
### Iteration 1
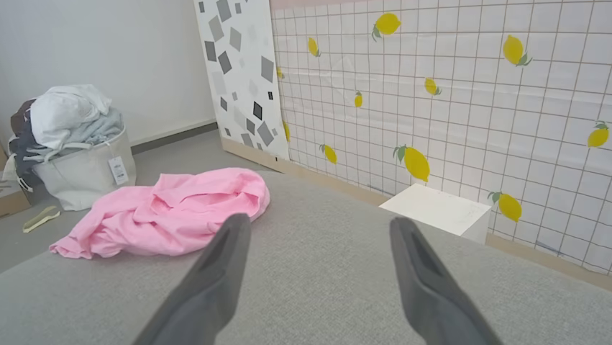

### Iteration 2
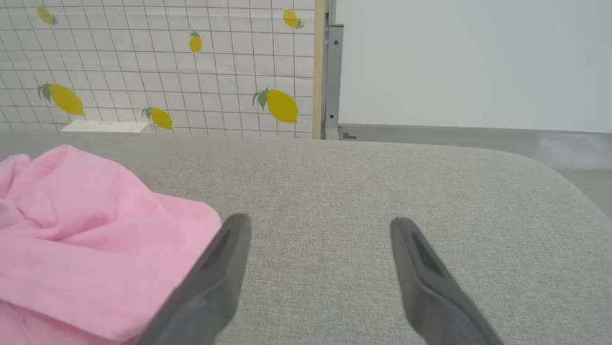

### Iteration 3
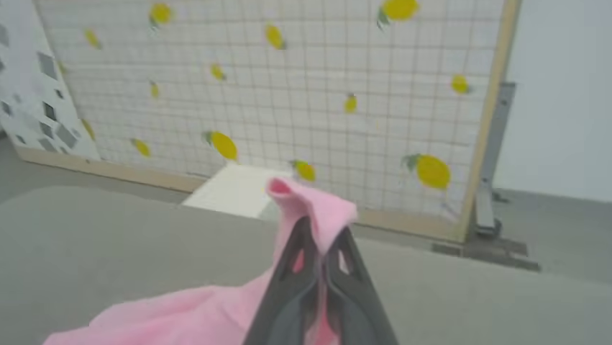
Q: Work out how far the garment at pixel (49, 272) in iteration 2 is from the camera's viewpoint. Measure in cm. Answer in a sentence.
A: The garment at pixel (49, 272) in iteration 2 has a depth from the camera of 18.0 centimeters.
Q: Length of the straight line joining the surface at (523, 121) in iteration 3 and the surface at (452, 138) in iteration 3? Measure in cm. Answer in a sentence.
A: The distance of the surface at (523, 121) in iteration 3 from the surface at (452, 138) in iteration 3 is about 21.0 centimeters.
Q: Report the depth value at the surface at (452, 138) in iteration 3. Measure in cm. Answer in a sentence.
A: The surface at (452, 138) in iteration 3 has a depth from the camera of 78.0 centimeters.
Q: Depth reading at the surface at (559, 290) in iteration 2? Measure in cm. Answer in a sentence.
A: Relative to the camera, the surface at (559, 290) in iteration 2 sits at a depth of 25.0 centimeters.
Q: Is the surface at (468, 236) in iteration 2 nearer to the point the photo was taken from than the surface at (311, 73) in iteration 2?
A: Yes
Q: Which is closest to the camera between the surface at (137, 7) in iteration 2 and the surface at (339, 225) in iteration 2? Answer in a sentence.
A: Of the surface at (137, 7) in iteration 2 and the surface at (339, 225) in iteration 2, the one in front from the camera's view is the surface at (339, 225) in iteration 2.
